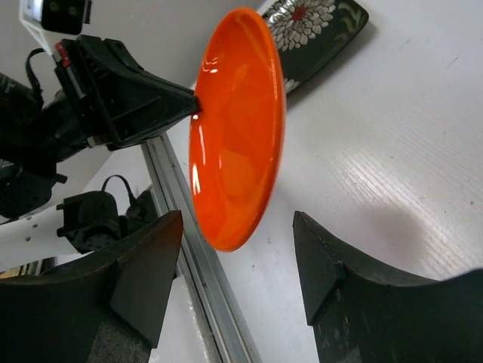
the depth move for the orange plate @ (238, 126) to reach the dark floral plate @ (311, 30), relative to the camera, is farther
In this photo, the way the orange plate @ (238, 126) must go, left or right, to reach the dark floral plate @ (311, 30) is right.
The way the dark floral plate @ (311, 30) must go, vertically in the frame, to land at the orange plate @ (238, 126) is down.
